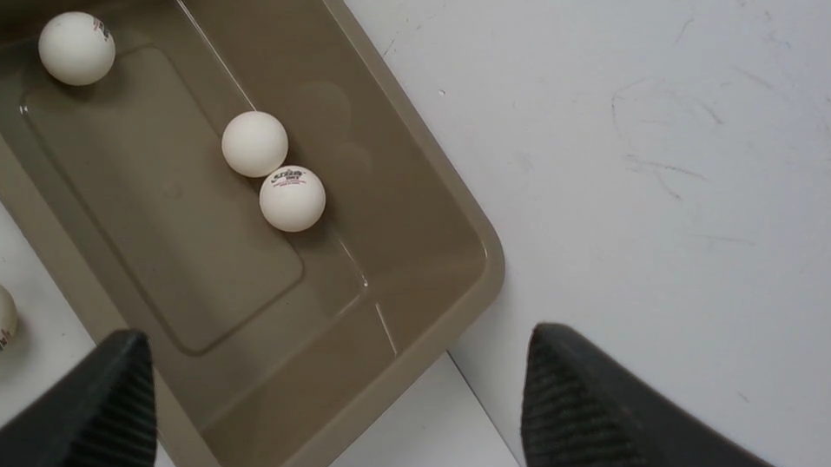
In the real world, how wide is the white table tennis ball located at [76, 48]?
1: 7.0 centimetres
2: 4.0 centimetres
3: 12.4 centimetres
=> 2: 4.0 centimetres
